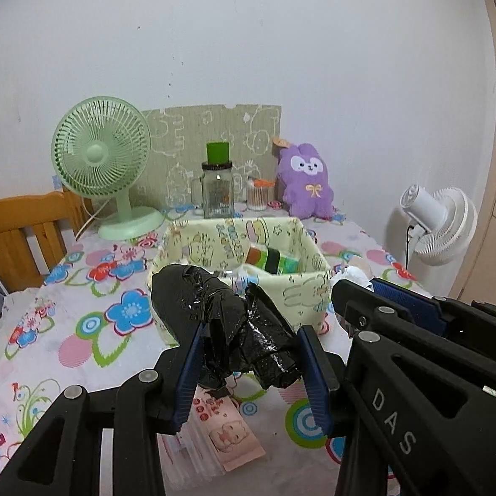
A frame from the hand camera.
Question: If depth keying removed only the more distant of the green desk fan at (102, 156) and the crumpled black plastic bag roll at (224, 322), would the crumpled black plastic bag roll at (224, 322) stay in the picture?
Answer: yes

Question: With pixel columns counted from the left edge, is the centre column minus the green desk fan at (102, 156)'s column positive or negative?
Answer: positive

Question: An arrow in the image starts at the green desk fan at (102, 156) and ends at the crumpled black plastic bag roll at (224, 322). Ignoring vertical movement, which way does it point, left or right?
Answer: right

